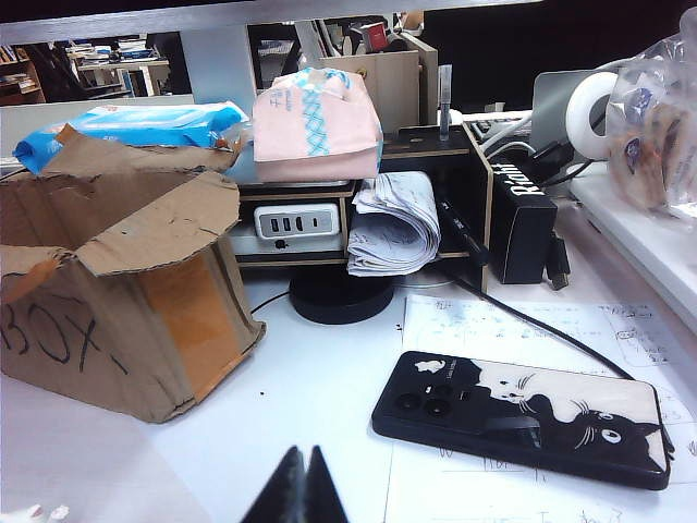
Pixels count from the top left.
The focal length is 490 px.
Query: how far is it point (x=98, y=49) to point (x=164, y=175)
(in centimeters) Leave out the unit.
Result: 403.1
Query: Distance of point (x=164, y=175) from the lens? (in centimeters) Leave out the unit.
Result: 36.4
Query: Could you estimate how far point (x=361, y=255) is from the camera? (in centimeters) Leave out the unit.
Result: 42.9
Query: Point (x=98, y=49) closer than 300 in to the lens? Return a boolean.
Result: true
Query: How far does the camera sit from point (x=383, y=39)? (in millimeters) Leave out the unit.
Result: 616
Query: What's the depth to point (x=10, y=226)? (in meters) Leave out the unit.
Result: 0.409
